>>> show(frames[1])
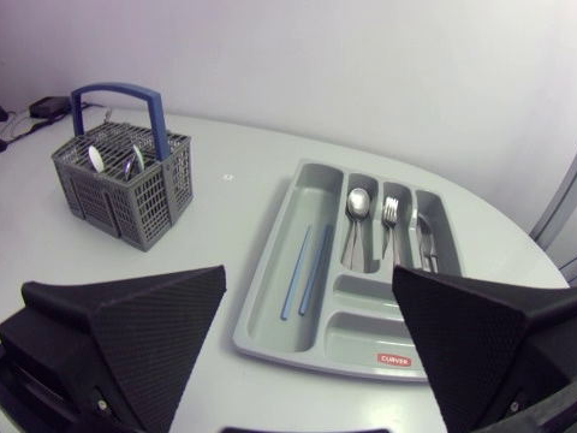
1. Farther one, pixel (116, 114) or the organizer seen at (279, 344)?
Pixel (116, 114).
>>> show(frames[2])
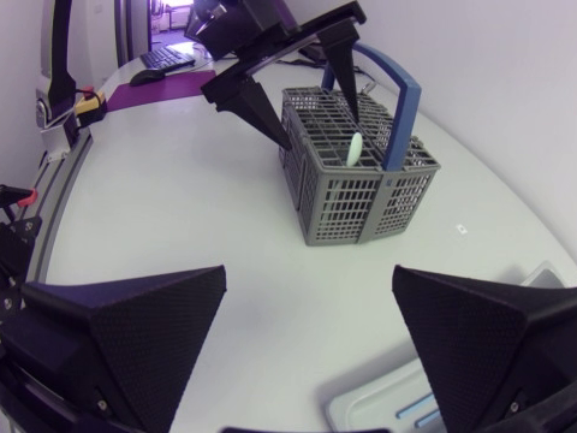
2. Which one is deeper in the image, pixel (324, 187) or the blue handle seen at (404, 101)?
Pixel (324, 187).
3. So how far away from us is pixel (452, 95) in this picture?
58.8 cm.
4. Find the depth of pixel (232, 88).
22.1 cm.
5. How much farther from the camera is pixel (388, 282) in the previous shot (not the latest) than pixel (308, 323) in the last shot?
6.1 cm.
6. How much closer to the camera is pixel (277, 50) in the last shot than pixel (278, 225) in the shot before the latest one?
17.8 cm.
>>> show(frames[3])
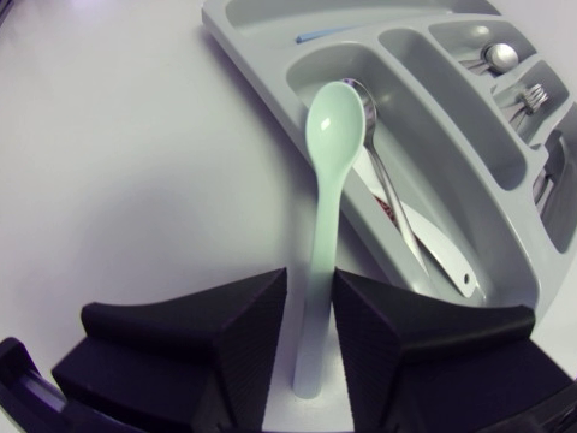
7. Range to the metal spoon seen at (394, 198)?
13.8 cm.
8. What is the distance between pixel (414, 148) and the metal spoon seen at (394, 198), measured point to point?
3.3 cm.
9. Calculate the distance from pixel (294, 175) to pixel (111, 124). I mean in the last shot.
11.9 cm.
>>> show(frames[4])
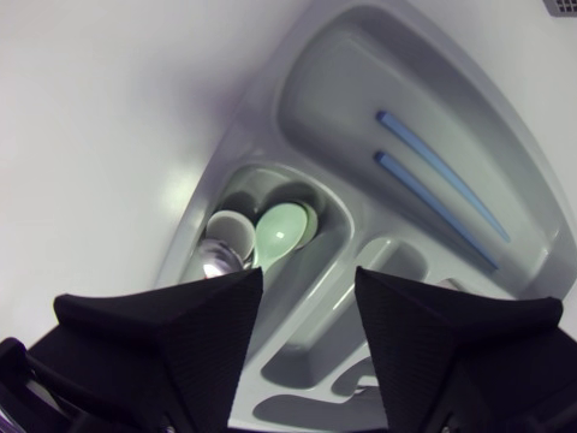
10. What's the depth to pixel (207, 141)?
13.2 cm.
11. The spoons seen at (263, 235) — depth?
14.5 cm.
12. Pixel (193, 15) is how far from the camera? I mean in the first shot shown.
56.6 cm.
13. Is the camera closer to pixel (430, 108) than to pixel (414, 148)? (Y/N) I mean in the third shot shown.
Y.
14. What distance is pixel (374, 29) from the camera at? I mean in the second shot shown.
79.6 cm.
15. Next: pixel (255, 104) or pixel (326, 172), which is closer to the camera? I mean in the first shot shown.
Pixel (326, 172).
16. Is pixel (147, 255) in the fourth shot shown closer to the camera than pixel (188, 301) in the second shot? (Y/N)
N.
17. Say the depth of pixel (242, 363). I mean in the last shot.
9.7 cm.
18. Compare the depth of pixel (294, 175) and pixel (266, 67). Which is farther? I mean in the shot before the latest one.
Pixel (294, 175).
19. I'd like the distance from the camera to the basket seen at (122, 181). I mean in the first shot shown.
28.6 cm.
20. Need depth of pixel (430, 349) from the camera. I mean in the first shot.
7.6 cm.
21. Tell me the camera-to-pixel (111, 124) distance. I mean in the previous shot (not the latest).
13.8 cm.
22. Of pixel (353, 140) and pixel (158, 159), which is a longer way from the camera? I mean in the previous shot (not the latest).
Pixel (158, 159).
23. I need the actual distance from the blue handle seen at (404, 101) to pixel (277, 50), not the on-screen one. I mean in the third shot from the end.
11.7 cm.
